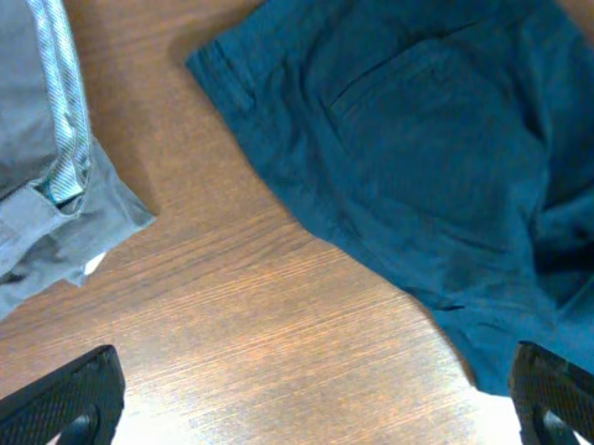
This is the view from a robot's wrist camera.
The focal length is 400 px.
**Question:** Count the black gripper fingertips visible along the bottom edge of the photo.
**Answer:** Two fingertips

**Question:** How far is the spot at (442,161) from where the picture was taken?
**Answer:** 306 mm

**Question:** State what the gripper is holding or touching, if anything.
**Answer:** The gripper is open and isn't holding anything.

**Question:** distance pixel (118,278) and the spot at (442,161)
**Answer:** 267 mm

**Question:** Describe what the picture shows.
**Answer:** A dark teal piece of fabric and a grayish-blue piece of fabric lie on a brown wood-grain surface, with two black gripper fingertips at the bottom corners.

